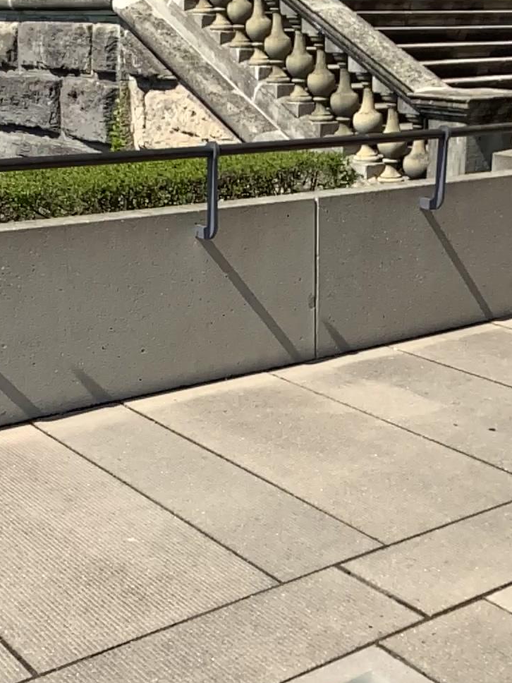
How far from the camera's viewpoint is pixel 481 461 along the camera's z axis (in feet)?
13.2

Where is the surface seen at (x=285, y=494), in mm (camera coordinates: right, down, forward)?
(101, 516, 3792)

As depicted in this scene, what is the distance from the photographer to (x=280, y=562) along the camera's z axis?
10.9 feet

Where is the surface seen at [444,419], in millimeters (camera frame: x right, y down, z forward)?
(752, 313, 4435)

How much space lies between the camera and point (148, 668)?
276 centimetres

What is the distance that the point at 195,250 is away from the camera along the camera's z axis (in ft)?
15.8

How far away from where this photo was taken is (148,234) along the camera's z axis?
469 cm

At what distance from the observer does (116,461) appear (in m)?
4.05

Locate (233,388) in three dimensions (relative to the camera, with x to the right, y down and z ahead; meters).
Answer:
(-0.10, 0.20, 4.85)

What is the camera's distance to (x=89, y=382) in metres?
4.61

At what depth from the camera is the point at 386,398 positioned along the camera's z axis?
15.4ft

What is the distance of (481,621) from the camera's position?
297 cm
